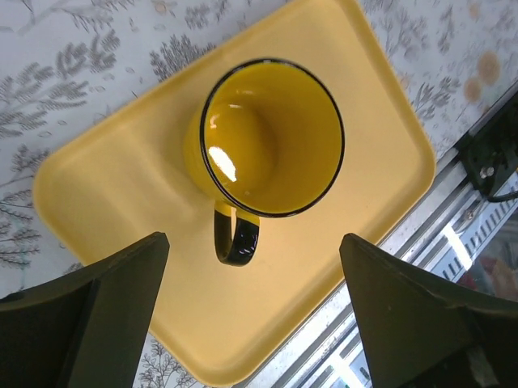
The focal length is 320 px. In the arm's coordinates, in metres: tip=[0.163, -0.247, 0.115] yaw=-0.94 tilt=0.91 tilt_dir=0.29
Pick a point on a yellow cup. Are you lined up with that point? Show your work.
Yellow cup: at (265, 141)
Where the gripper would land, going straight down: (225, 226)
Offset right in the picture ≈ 0.049 m
Offset up in the picture ≈ 0.061 m
Picture right, in the arm's axes = (cos(yaw), sin(yaw)) = (cos(-0.94), sin(-0.94)) = (0.590, -0.808)
Picture up, in the arm's axes = (-sin(yaw), cos(yaw)) = (0.808, 0.590)
Move = offset right * picture right + offset up * picture up = 0.049 * (0.590, -0.808) + 0.061 * (0.808, 0.590) = (0.078, -0.004) m
Goal = tip + move = (0.163, -0.247) + (0.078, -0.004) = (0.241, -0.251) m
Distance to move = sqrt(0.078^2 + (-0.004)^2) = 0.078 m
Lined up (within 0.02 m)? 0.078 >= 0.02, so no
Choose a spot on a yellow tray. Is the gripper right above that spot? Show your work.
Yellow tray: at (117, 186)
Where the gripper would land, going straight down: (225, 226)
Offset right in the picture ≈ -0.061 m
Offset up in the picture ≈ 0.025 m
Picture right, in the arm's axes = (cos(yaw), sin(yaw)) = (cos(-0.94), sin(-0.94)) = (0.590, -0.808)
Picture up, in the arm's axes = (-sin(yaw), cos(yaw)) = (0.808, 0.590)
Move = offset right * picture right + offset up * picture up = -0.061 * (0.590, -0.808) + 0.025 * (0.808, 0.590) = (-0.016, 0.064) m
Goal = tip + move = (0.163, -0.247) + (-0.016, 0.064) = (0.147, -0.183) m
Distance to move = sqrt((-0.016)^2 + 0.064^2) = 0.066 m
Lined up (within 0.02 m)? 0.066 >= 0.02, so no
